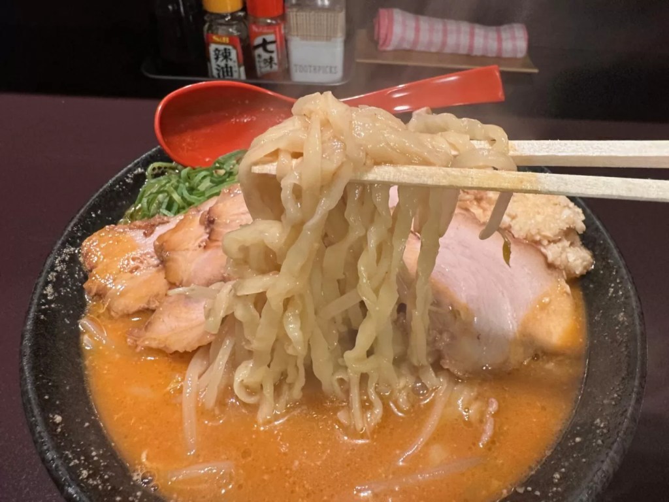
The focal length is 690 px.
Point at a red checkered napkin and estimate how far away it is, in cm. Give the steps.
Pixel: (447, 35)
Endpoints: (374, 27), (526, 44)
Apparent span = sqrt((526 - 374)**2 + (44 - 27)**2) = 153 px
Real span ~ 9.8 cm
Depth = focal length * real span / apparent span = 690 * 9.8 / 153 = 44.2 cm
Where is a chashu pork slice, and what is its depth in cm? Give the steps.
Pixel: (494, 301)
Endpoints: (408, 240), (570, 351)
Apparent span = sqrt((570 - 408)**2 + (351 - 240)**2) = 196 px
Real span ~ 7.7 cm
Depth = focal length * real span / apparent span = 690 * 7.7 / 196 = 27.1 cm
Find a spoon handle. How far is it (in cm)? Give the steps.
Pixel: (438, 91)
Endpoints: (343, 100), (501, 83)
Apparent span = sqrt((501 - 343)**2 + (100 - 83)**2) = 159 px
Real span ~ 7.8 cm
Depth = focal length * real span / apparent span = 690 * 7.8 / 159 = 33.8 cm
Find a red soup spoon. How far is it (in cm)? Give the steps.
Pixel: (261, 109)
Endpoints: (154, 125), (499, 82)
Apparent span = sqrt((499 - 154)**2 + (125 - 82)**2) = 348 px
Real span ~ 17.1 cm
Depth = focal length * real span / apparent span = 690 * 17.1 / 348 = 33.9 cm
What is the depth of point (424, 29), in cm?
43.5
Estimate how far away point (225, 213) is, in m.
0.287
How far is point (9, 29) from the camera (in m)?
0.478
